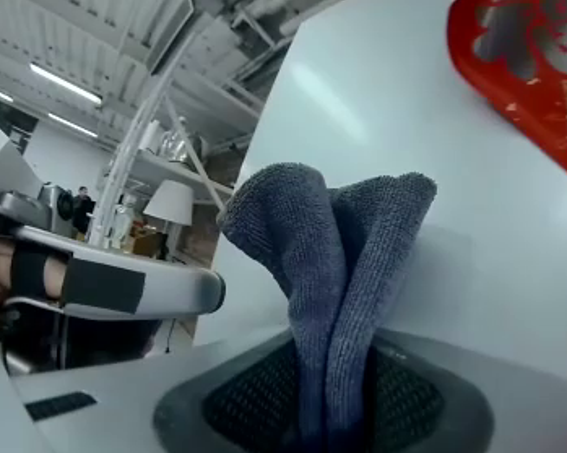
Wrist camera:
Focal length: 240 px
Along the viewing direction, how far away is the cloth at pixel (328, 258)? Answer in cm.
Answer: 8.8 cm.
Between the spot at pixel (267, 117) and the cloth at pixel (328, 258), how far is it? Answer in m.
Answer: 0.201 m.
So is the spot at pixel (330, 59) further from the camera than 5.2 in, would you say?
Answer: Yes.
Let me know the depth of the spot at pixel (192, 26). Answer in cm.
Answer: 150.8 cm.
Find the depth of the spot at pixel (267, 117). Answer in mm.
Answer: 243 mm.
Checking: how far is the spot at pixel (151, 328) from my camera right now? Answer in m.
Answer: 0.144 m.
